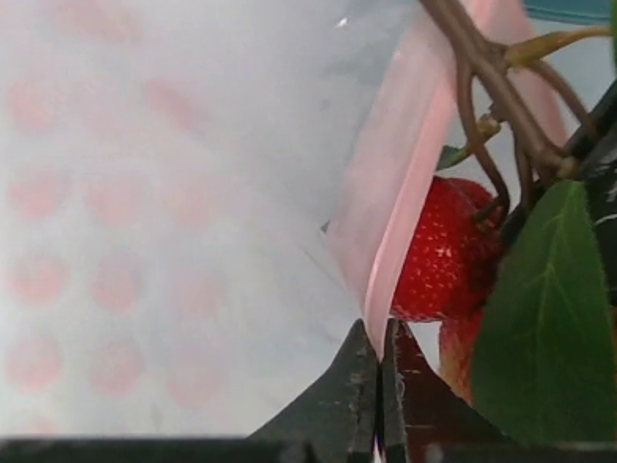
Which one's nearer, the spot at pixel (71, 419) or the spot at pixel (476, 300)?
(A) the spot at pixel (71, 419)
(B) the spot at pixel (476, 300)
Answer: (B)
I want to know how far the bag near (115, 162) is from the camera.
(A) 25.0 inches
(B) 5.6 inches
(C) 53.0 inches
(D) 11.8 inches
Answer: (D)
Estimate the distance between the camera and the spot at pixel (320, 295).
(A) 3.0 inches
(B) 11.0 inches
(C) 1.5 inches
(D) 5.7 inches
Answer: (B)
What is the distance between the camera and the spot at pixel (120, 167)?
(A) 11.8 inches
(B) 17.7 inches
Answer: (A)
What is the direct line distance between the bag near (115, 162) and the spot at pixel (238, 304)?
(A) 1.6 inches
(B) 3.4 inches
Answer: (B)
